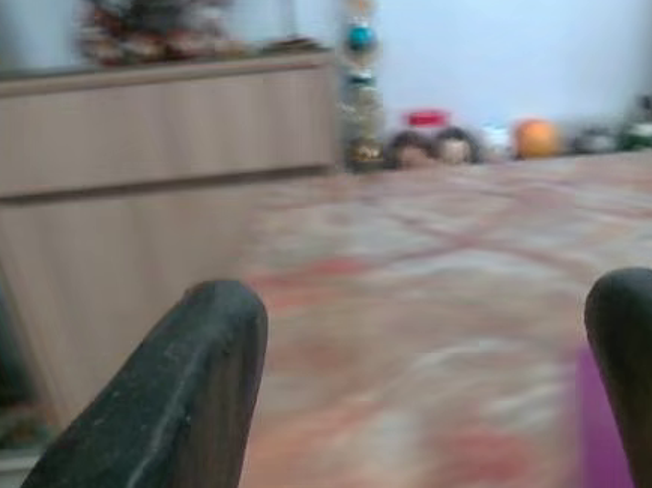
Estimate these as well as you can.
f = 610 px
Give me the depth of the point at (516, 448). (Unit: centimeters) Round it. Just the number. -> 29
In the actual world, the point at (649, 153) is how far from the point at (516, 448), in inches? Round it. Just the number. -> 29
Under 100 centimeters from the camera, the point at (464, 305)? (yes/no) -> yes
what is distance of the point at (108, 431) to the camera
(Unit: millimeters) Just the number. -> 63
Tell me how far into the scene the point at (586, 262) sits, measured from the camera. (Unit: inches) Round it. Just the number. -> 20
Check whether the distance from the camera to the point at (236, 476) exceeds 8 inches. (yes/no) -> no
